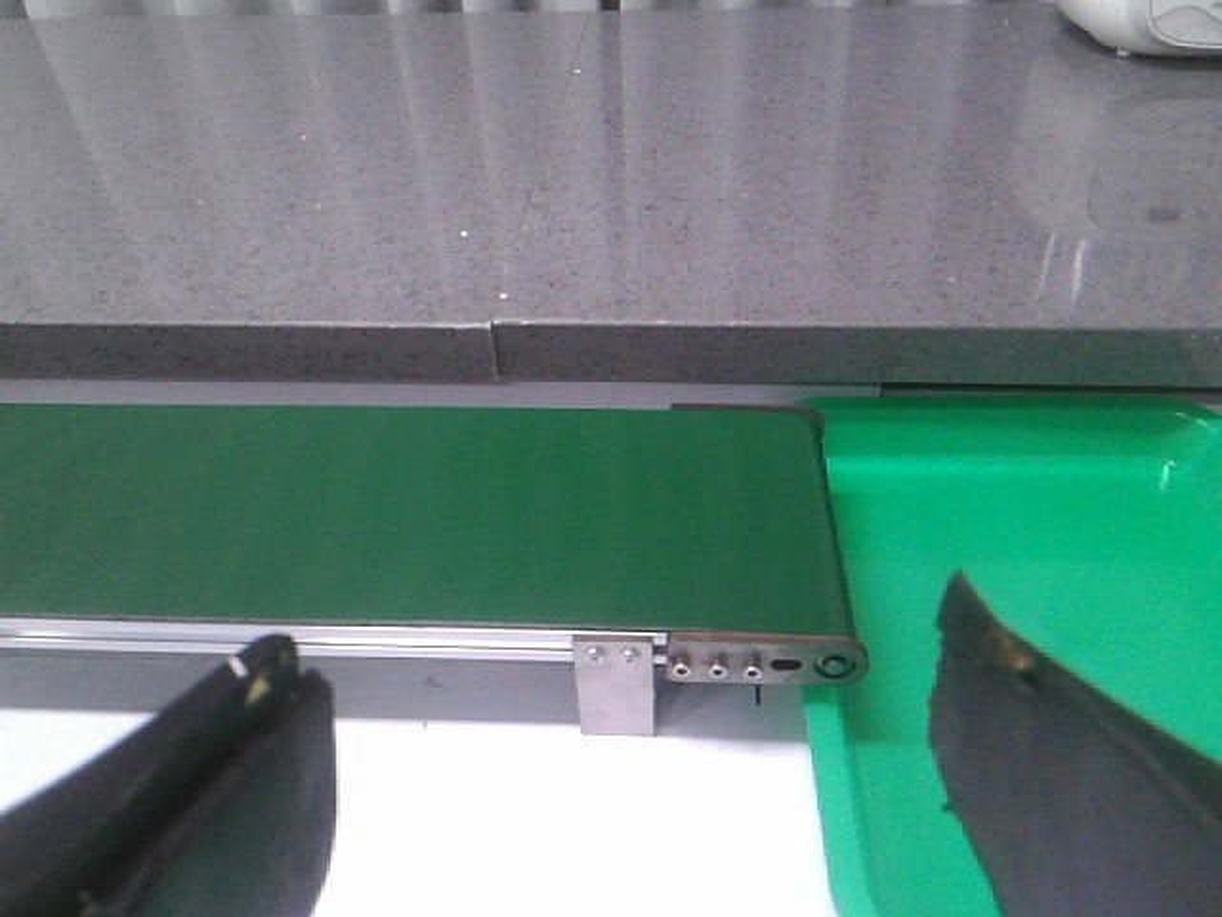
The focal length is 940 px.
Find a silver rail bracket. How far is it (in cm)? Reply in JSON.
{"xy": [613, 663], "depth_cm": 39.3}
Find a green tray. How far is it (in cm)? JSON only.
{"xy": [1075, 507], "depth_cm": 53.0}
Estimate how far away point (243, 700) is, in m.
0.095
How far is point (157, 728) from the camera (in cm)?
8.9
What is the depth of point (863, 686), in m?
0.443
